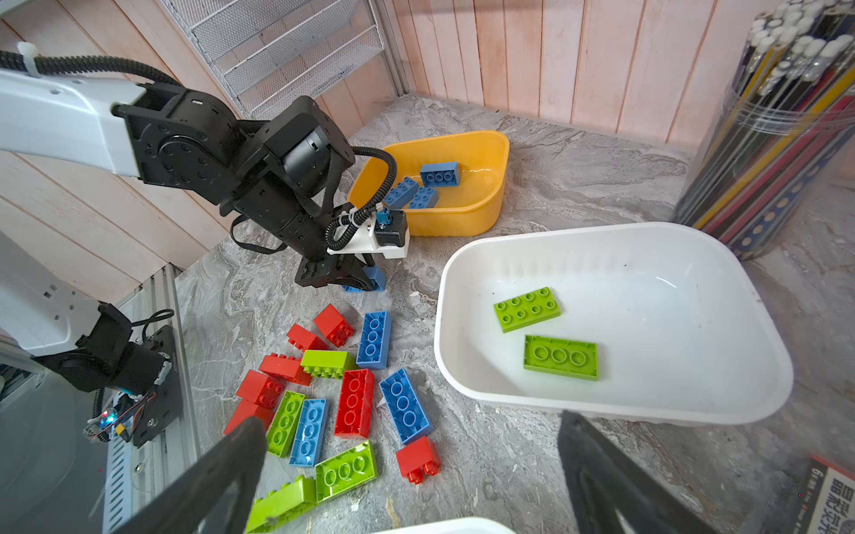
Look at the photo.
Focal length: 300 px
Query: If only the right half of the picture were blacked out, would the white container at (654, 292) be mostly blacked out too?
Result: yes
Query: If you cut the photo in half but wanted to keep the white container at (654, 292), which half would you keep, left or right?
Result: right
